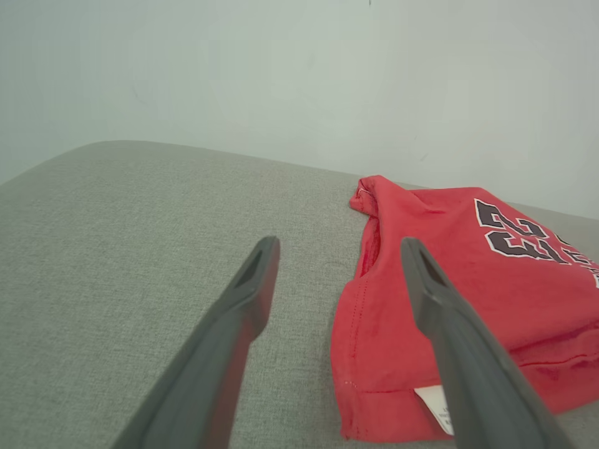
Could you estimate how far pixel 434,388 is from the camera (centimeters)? roughly 17.2 centimeters
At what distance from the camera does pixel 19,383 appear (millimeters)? roughly 164 millimeters
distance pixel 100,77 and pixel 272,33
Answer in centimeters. roughly 33.2 centimeters
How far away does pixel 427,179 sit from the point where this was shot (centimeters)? roughly 64.4 centimeters
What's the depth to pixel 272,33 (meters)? roughly 0.536 meters
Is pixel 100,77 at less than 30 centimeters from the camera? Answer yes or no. no
